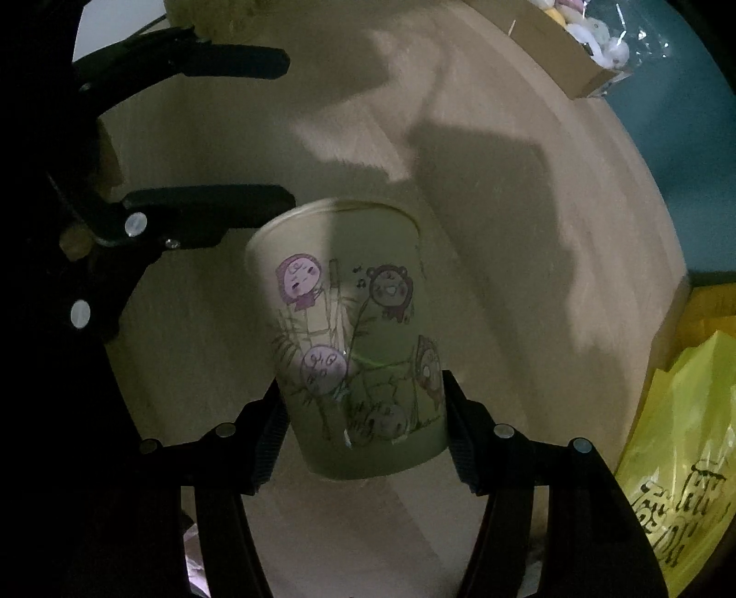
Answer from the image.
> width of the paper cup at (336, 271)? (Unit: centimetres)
About 4.8cm
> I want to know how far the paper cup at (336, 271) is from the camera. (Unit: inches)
About 2.9in
